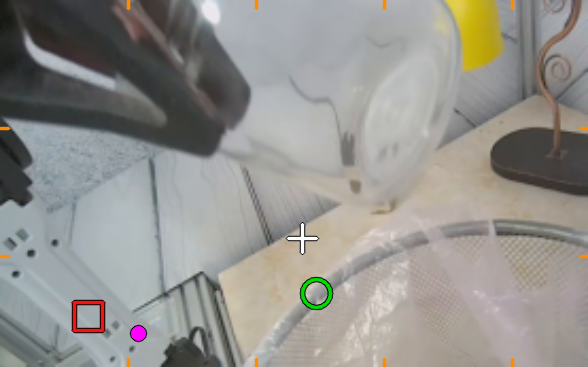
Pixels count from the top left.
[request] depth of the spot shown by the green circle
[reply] 10.0 in or so.
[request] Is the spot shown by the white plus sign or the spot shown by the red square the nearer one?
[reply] the spot shown by the red square
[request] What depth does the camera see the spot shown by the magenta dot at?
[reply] Close to 16.8 in.
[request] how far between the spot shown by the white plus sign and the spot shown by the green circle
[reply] About 20.1 in.
